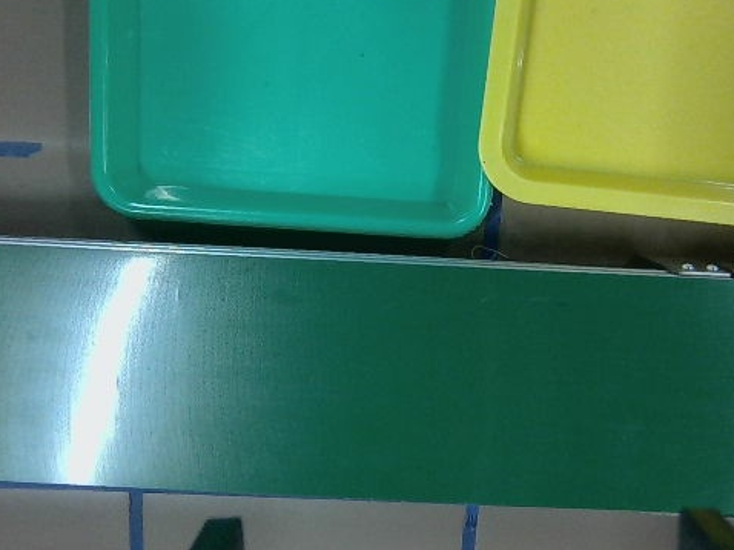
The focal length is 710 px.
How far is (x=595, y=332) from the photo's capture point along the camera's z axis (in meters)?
0.414

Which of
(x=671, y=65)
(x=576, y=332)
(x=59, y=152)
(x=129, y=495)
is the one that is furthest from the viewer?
(x=129, y=495)

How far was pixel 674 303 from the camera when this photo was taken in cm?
40.8

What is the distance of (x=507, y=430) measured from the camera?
16.81 inches

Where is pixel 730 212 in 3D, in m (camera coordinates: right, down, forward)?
(0.228, -0.039, 0.437)

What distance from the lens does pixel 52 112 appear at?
0.474 m

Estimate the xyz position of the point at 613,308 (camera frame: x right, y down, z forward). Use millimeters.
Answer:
(144, 19, 411)

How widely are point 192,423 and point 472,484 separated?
17.3 cm

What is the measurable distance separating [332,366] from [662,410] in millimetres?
200

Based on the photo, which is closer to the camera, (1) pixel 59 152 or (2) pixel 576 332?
(2) pixel 576 332

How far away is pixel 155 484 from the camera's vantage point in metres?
0.444

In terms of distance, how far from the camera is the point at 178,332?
1.395 feet

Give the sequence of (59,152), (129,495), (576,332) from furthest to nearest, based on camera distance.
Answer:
(129,495)
(59,152)
(576,332)

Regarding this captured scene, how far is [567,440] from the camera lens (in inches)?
16.79

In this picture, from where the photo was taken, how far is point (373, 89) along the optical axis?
18.09 inches

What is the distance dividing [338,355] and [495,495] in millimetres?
130

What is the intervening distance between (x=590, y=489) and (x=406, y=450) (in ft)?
0.380

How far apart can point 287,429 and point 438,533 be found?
163 mm

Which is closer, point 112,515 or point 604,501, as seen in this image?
point 604,501

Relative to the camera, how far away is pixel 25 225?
1.608ft

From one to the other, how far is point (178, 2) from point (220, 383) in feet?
0.783

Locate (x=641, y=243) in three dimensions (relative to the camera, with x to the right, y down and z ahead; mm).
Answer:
(185, -21, 473)
